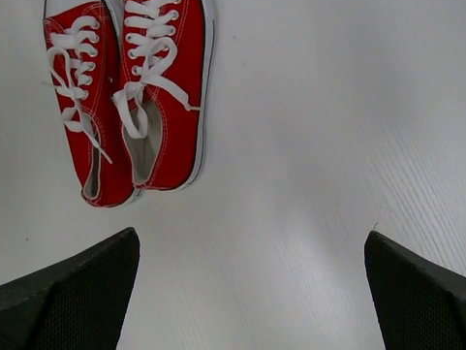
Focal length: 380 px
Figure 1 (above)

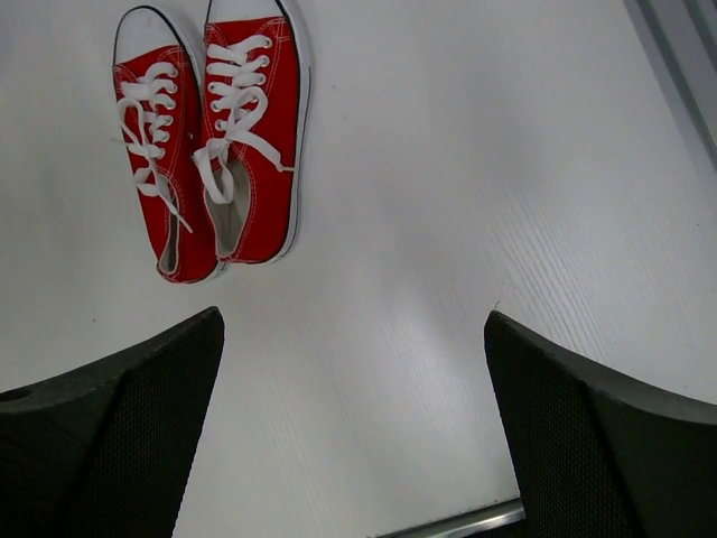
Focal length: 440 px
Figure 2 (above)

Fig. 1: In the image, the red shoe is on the left.
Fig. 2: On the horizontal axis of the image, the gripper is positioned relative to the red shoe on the right.
